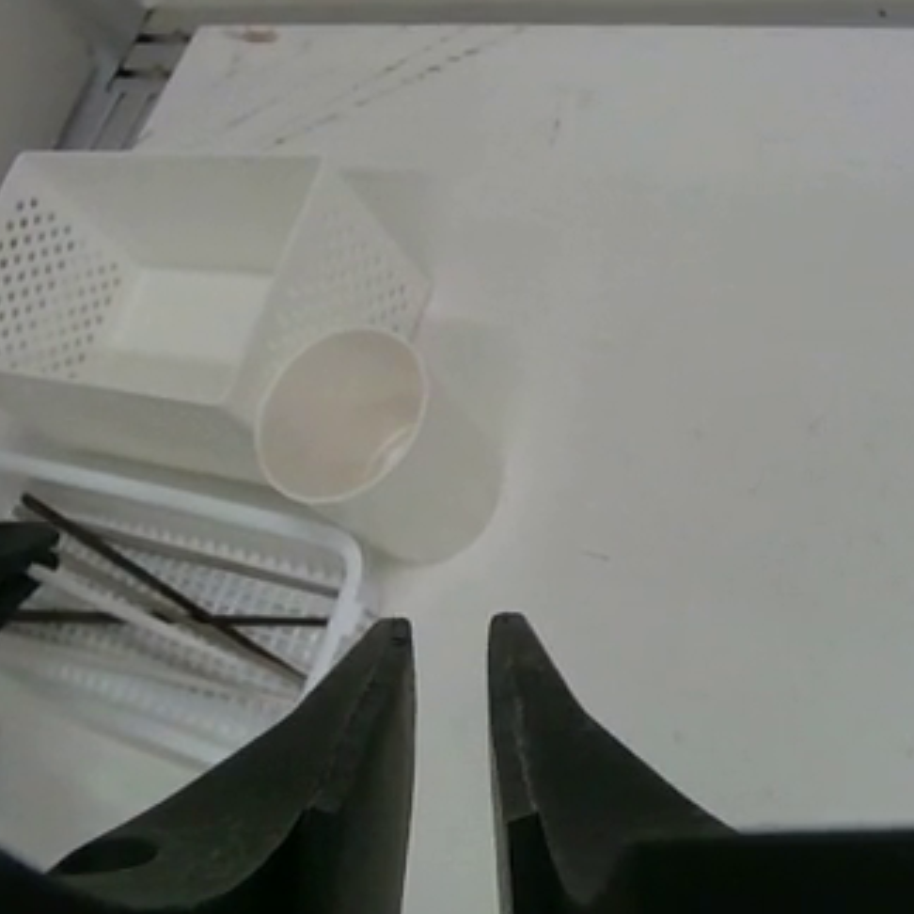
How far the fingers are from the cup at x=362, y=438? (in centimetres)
About 34.3 cm from the cup at x=362, y=438.
